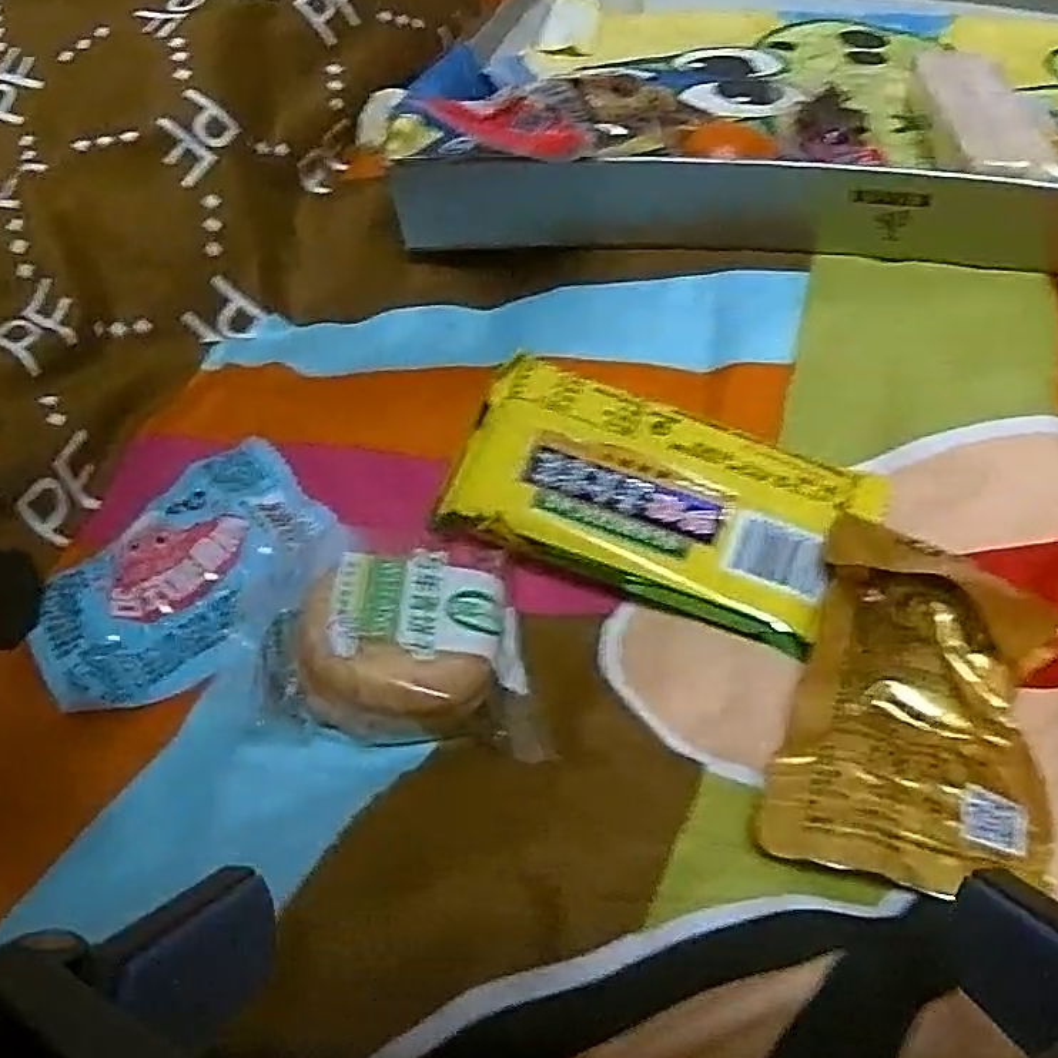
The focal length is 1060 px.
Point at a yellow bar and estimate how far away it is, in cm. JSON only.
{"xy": [656, 504], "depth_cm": 26.7}
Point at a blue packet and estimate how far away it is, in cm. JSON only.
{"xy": [186, 592], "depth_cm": 26.3}
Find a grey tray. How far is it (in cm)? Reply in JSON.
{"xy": [891, 240], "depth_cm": 31.0}
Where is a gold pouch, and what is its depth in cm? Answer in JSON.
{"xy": [906, 739], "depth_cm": 21.4}
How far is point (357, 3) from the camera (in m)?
0.390
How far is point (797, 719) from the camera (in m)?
0.222
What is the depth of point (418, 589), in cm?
24.5
